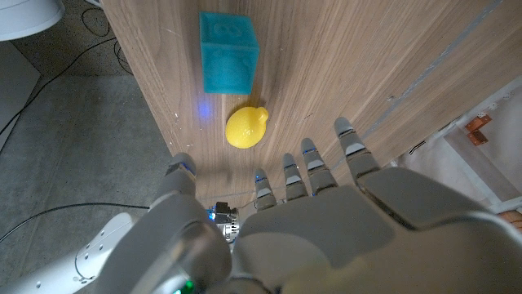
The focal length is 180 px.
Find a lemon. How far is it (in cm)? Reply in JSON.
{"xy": [245, 129], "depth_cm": 28.9}
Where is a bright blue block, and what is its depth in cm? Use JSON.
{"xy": [227, 36], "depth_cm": 17.5}
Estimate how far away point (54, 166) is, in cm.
87.1
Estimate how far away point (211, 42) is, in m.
0.17
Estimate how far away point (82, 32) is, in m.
0.94
